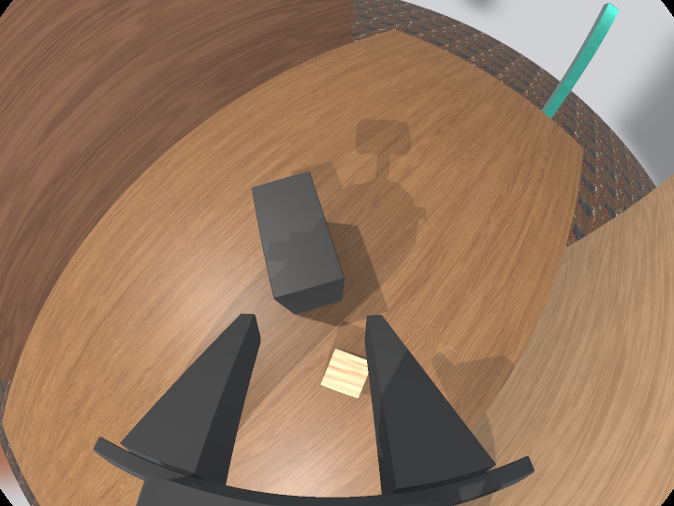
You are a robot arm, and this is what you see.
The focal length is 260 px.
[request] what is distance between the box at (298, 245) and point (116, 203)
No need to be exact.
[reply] Looks like 392 millimeters.
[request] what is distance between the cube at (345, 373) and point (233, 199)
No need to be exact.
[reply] Looks like 259 millimeters.
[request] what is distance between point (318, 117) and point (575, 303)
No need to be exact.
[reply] Looks like 732 millimeters.
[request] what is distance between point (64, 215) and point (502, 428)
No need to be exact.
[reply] Looks like 1102 millimeters.
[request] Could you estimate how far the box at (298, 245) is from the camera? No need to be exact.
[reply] Looks like 195 millimeters.
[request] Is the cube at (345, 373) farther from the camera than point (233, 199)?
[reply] no
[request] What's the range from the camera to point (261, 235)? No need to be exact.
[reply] Approximately 197 millimeters.
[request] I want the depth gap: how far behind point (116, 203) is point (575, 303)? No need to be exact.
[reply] It's 116 millimeters farther away.
